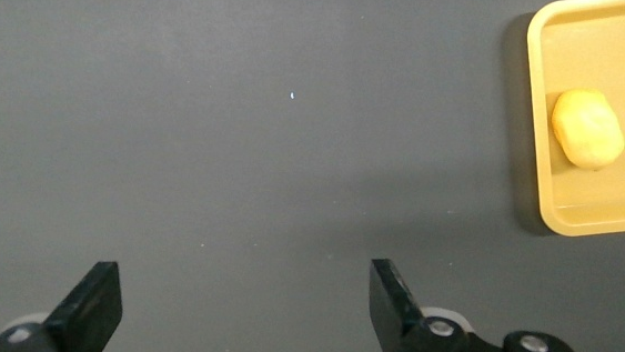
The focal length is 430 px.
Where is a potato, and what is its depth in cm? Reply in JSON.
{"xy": [586, 127], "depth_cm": 43.2}
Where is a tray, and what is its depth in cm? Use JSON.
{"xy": [576, 34], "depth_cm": 48.7}
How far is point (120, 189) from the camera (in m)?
0.542
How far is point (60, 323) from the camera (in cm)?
11.4
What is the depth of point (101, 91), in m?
0.533
